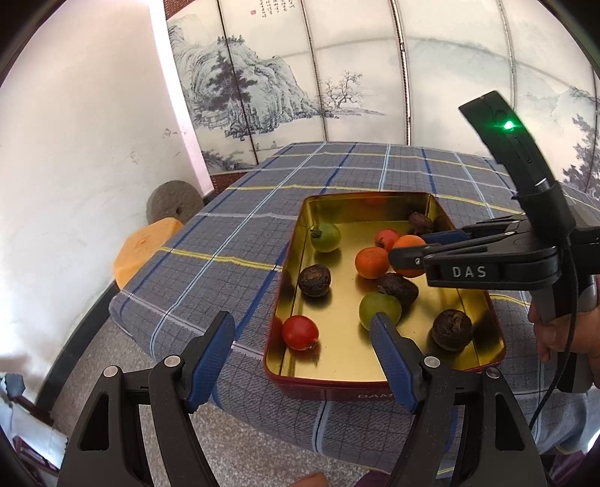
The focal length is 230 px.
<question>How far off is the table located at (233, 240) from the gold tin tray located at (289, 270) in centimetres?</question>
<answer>16.1 centimeters</answer>
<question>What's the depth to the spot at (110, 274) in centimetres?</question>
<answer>110.9 centimeters</answer>
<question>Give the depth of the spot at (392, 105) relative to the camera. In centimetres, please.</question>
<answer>78.3 centimeters</answer>
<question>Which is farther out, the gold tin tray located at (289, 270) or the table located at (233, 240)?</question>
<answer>the table</answer>
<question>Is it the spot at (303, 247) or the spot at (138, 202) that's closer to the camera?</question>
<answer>the spot at (303, 247)</answer>
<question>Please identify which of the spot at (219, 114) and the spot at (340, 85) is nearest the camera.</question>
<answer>the spot at (340, 85)</answer>
